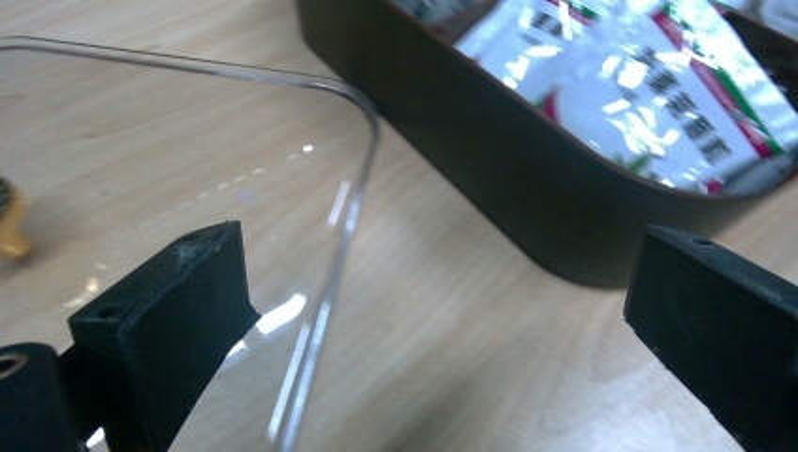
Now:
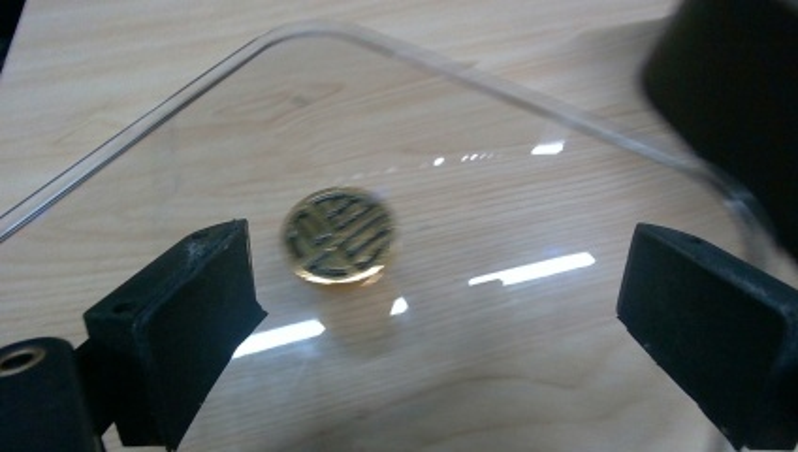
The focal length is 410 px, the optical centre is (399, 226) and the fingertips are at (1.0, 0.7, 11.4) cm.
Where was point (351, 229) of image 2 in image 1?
out of view
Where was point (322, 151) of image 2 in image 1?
[3, 157]
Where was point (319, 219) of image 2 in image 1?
out of view
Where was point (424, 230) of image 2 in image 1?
[102, 197]
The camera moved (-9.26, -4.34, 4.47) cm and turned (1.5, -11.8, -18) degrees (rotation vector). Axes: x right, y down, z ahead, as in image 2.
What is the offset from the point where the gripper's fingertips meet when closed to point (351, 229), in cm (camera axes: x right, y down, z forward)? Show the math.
In image 1: out of view, so can't triangulate
Depth ≈ 11.9 cm
Right of the camera = (x - centre x) × depth / focal length = (351 - 399) × 11.9 / 410 = -1.4 cm
Down from the camera = (y - centre y) × depth / focal length = (229 - 226) × 11.9 / 410 = 0.1 cm
From the fingertips = (right, down, depth) - fingertips = (-1.4, 0.1, 11.9) - (1.0, 0.7, 11.4) = (-2.4, -0.6, 0.5) cm
Between the fingers? maybe
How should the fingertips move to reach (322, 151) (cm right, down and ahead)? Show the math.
In image 1: (3, 157)
Lens distortion: small
Without the rotation = (3, 157) rotated by (-1.5, 11.8, 18) degrees = (173, 88)
Parallax in x = 173 - 322 = -149 px
Pixels from centre = 173 - 399 = -226 px
Depth = (focal length × move right - pixels from centre × move ahead) / parallax = (410 × (-9.26) - (-226) × 4.47) / (-149) = (-3796.6 - (-1010.22)) / (-149) = -2786.38 / (-149) = 18.7 cm
Right of the camera = (x - centre x) × depth / focal length = (322 - 399) × 18.7 / 410 = -3.5 cm
Down from the camera = (y - centre y) × depth / focal length = (151 - 226) × 18.7 / 410 = -3.4 cm
From the fingertips = (right, down, depth) - fingertips = (-3.5, -3.4, 18.7) - (1.0, 0.7, 11.4) = (-4.5, -4.1, 7.3) cm
Between the fingers? no
